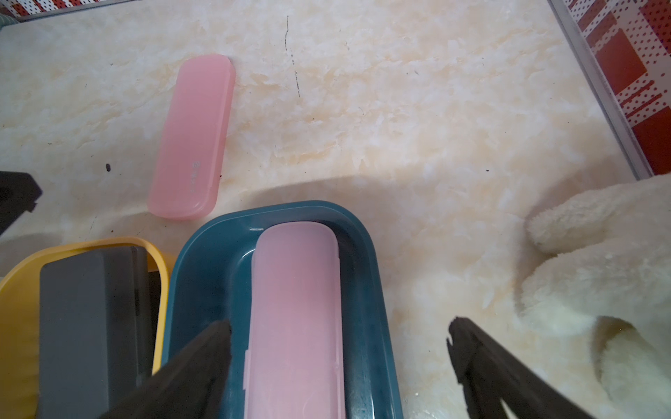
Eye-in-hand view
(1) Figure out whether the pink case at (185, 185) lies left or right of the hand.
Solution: Left
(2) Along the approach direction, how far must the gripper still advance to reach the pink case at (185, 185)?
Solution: Approx. 195 millimetres
